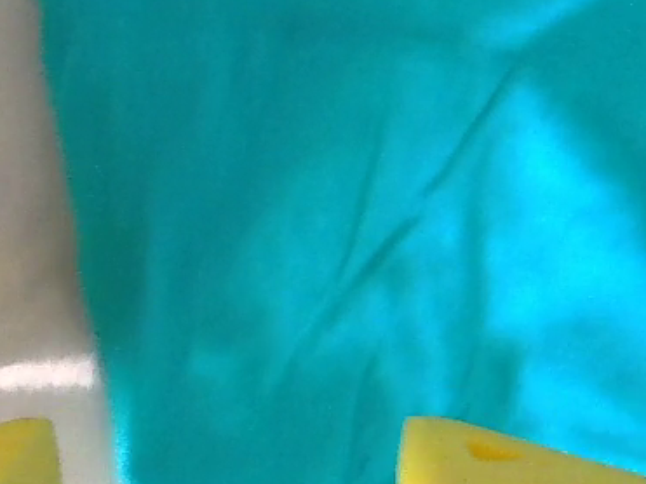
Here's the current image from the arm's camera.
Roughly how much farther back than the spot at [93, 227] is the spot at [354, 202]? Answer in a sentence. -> The additional distance from the camera to the spot at [354, 202], beyond the spot at [93, 227], is 1.0 inches.
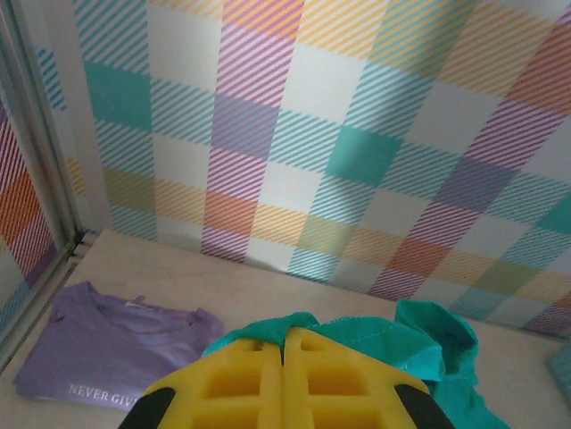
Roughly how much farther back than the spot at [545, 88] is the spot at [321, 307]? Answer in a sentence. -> The additional distance from the camera to the spot at [321, 307], beyond the spot at [545, 88], is 10.1 inches.
